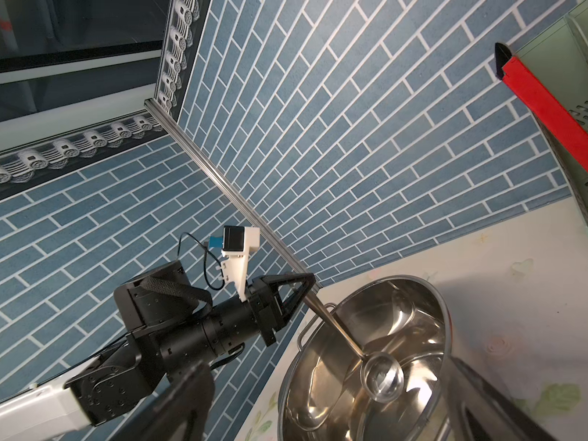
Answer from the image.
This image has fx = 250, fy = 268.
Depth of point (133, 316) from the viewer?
about 29.7 cm
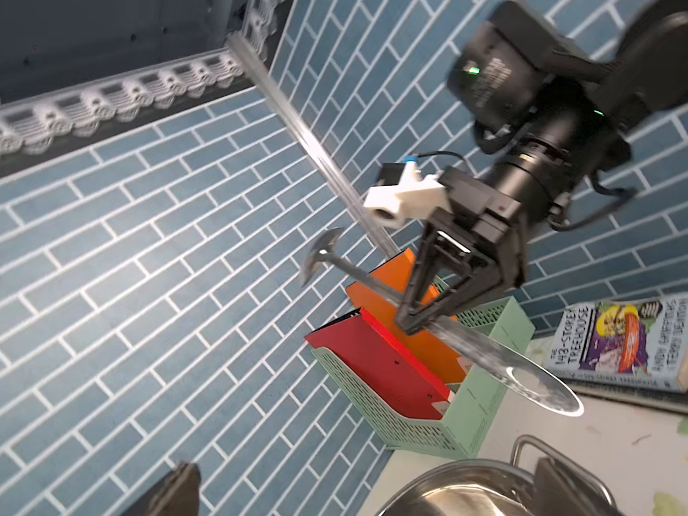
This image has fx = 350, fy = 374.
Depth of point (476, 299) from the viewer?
about 22.8 cm
